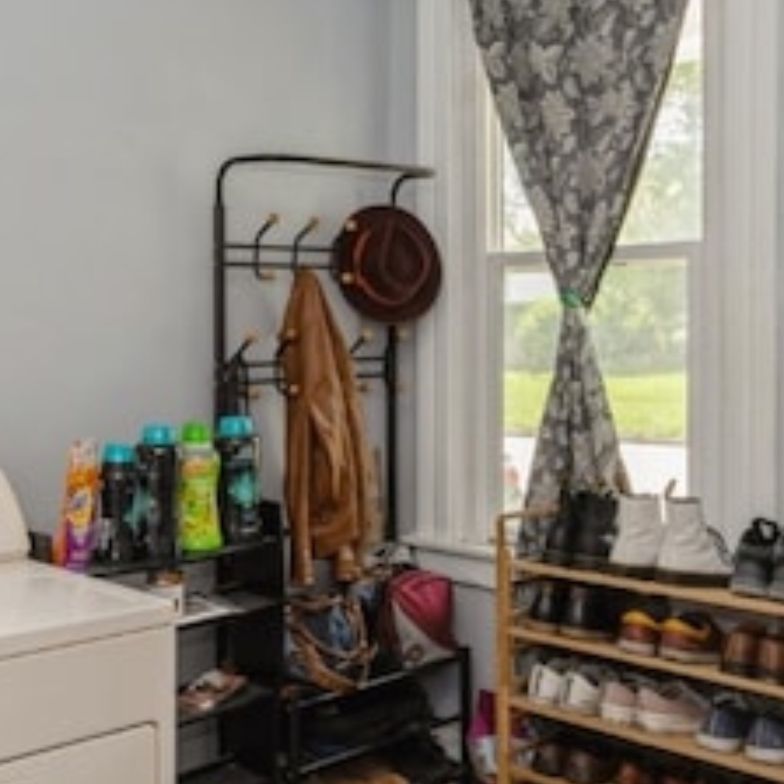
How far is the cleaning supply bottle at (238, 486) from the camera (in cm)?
278.9
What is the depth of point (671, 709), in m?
2.477
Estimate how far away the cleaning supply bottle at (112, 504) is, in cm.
256.4
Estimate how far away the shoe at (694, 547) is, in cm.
248.6
